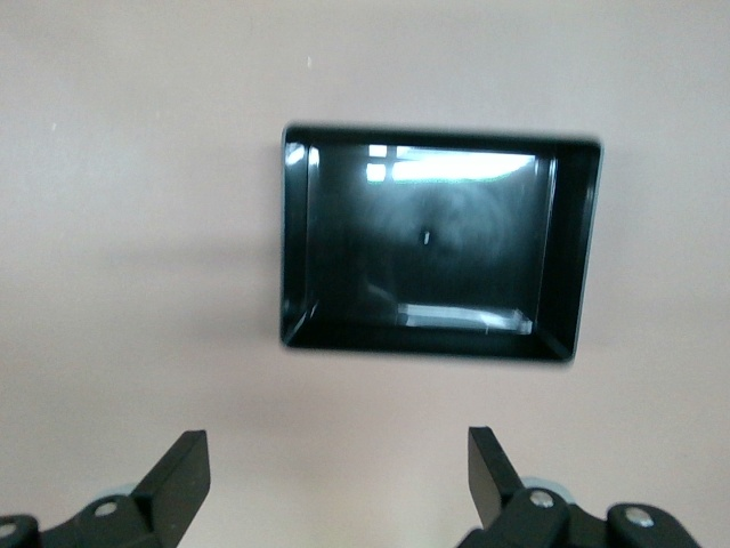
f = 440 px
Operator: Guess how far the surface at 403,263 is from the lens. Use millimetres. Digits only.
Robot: 563
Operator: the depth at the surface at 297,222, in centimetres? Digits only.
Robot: 54.1
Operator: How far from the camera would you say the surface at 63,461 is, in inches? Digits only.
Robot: 25.6
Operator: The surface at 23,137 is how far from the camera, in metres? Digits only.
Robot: 0.560
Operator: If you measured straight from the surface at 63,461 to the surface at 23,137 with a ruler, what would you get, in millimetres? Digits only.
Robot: 463
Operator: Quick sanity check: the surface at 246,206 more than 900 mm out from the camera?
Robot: Nope.
